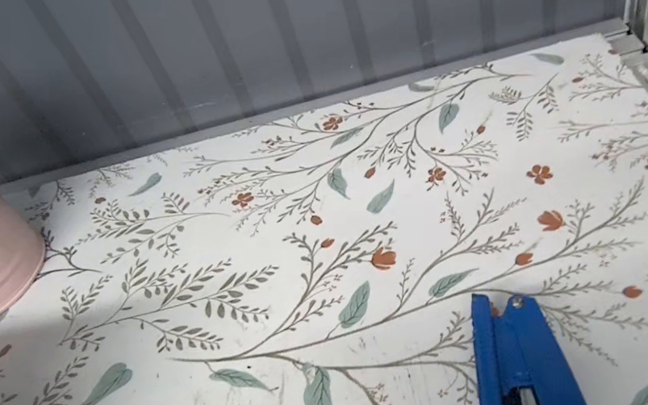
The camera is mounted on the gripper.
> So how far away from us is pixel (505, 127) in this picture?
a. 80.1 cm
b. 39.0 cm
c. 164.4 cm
b
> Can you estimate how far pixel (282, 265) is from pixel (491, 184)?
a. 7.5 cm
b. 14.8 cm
b
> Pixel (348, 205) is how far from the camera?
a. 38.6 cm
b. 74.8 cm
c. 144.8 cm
a
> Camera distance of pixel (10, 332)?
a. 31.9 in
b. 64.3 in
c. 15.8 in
c
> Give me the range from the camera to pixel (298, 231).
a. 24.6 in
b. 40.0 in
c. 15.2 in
c
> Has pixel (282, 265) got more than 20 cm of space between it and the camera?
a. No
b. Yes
b
